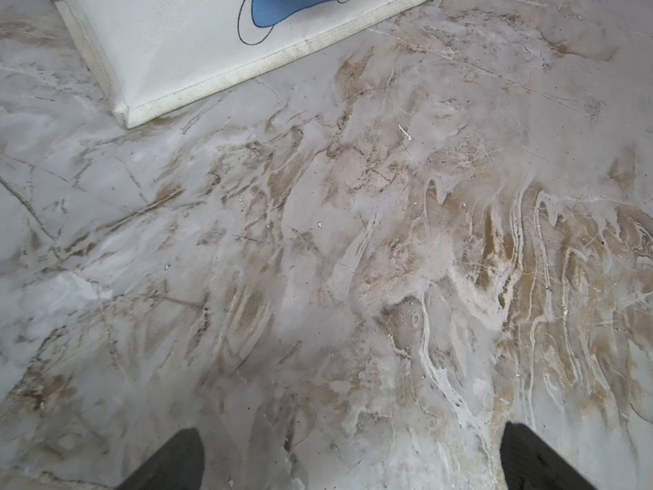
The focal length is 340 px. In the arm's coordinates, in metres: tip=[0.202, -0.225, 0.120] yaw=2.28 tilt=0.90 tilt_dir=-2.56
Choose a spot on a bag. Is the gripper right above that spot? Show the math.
Bag: pixel (183, 18)
Spot straight below the gripper: (325, 428)
Gap right in the picture ≈ -0.107 m
Gap up in the picture ≈ 0.235 m
Picture right, in the arm's axes = (cos(yaw), sin(yaw)) = (cos(2.28), sin(2.28)) = (-0.651, 0.759)
Picture up, in the arm's axes = (-sin(yaw), cos(yaw)) = (-0.759, -0.651)
Move = gap right * picture right + gap up * picture up = -0.107 * (-0.651, 0.759) + 0.235 * (-0.759, -0.651) = (-0.109, -0.234) m
New position = tip + move = (0.202, -0.225) + (-0.109, -0.234) = (0.093, -0.459) m
Length of the move = sqrt((-0.109)^2 + (-0.234)^2) = 0.258 m
Lined up (within 0.02 m)? 0.258 >= 0.02, so no
